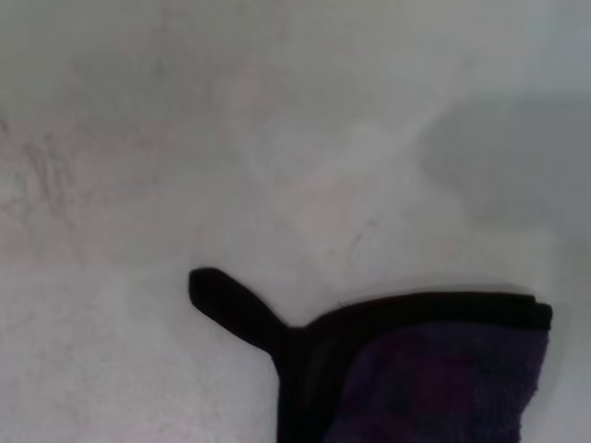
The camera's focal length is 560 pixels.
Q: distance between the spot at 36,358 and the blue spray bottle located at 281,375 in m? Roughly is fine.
No blue spray bottle visible
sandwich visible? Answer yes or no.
No
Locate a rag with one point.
434,378
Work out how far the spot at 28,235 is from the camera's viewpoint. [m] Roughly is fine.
0.25m
